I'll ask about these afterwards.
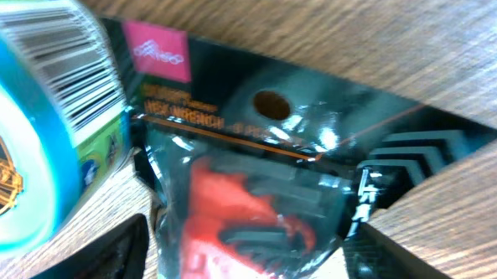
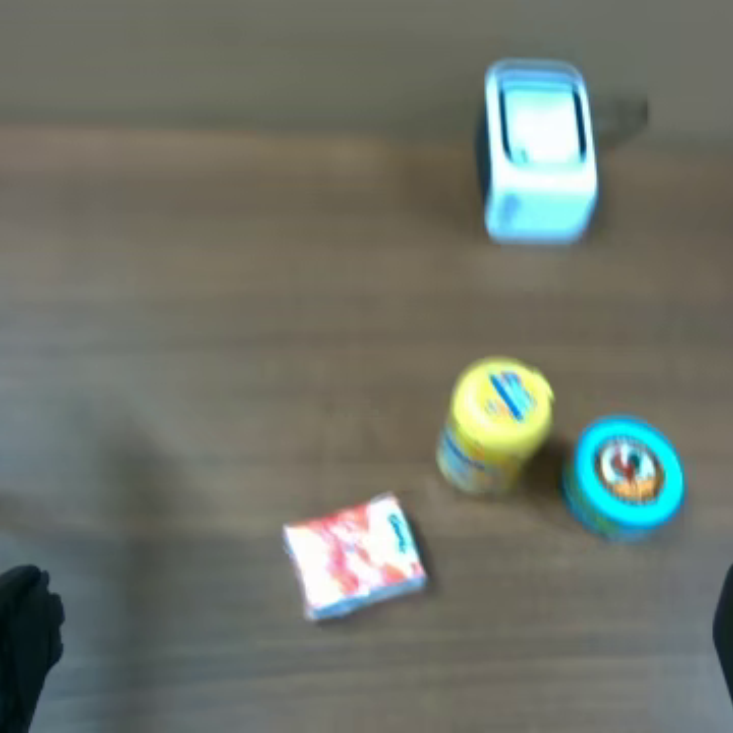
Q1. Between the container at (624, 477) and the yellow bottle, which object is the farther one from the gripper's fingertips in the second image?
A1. The container.

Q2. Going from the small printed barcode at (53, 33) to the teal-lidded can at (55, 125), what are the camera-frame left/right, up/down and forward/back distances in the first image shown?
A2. Right 0.1 cm, down 1.9 cm, back 0.1 cm.

